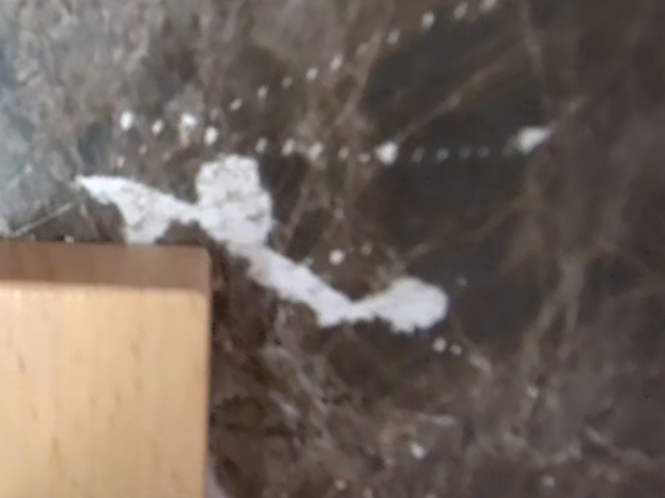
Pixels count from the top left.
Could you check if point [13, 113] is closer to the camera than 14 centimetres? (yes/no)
Yes
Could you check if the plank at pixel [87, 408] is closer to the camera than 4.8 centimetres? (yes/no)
No
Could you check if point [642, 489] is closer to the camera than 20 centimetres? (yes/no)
Yes
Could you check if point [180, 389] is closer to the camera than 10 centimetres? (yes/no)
Yes
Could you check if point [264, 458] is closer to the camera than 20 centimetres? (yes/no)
Yes
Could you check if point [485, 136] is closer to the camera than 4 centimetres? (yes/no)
No
